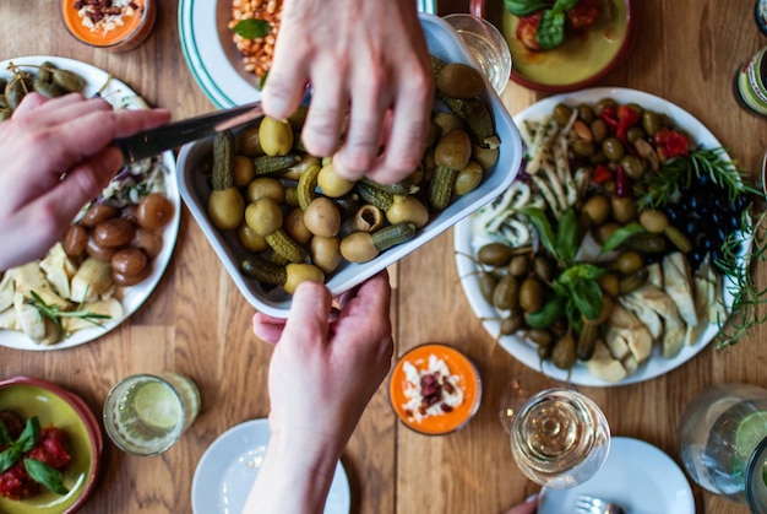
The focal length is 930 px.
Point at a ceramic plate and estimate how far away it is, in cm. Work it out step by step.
Position in the image: (478, 239)
Edges: (544, 372), (627, 90)
Apparent size = √((627 - 544)² + (372 - 90)²) = 294 px
True size ≈ 28.8 cm
Distance from the camera = focal length × true size / apparent size = 930 × 28.8 / 294 = 91.1 cm
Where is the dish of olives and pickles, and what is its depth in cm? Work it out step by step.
Position in the image: (612, 241)
Edges: (528, 366), (692, 118)
Apparent size = √((692 - 528)² + (366 - 118)²) = 297 px
True size ≈ 28.9 cm
Distance from the camera = focal length × true size / apparent size = 930 × 28.9 / 297 = 90.5 cm
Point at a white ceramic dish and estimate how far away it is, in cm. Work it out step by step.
Position in the image: (358, 271)
Edges: (216, 252), (515, 126)
Apparent size = √((515 - 216)² + (252 - 126)²) = 324 px
True size ≈ 25.3 cm
Distance from the camera = focal length × true size / apparent size = 930 × 25.3 / 324 = 72.6 cm
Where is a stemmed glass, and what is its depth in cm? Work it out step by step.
Position in the image: (555, 433)
Edges: (505, 390), (598, 470)
Apparent size = √((598 - 505)² + (470 - 390)²) = 123 px
True size ≈ 11.5 cm
Distance from the camera = focal length × true size / apparent size = 930 × 11.5 / 123 = 87.0 cm
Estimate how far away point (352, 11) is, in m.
0.61
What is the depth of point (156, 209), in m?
0.90
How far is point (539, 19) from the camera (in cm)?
90.1
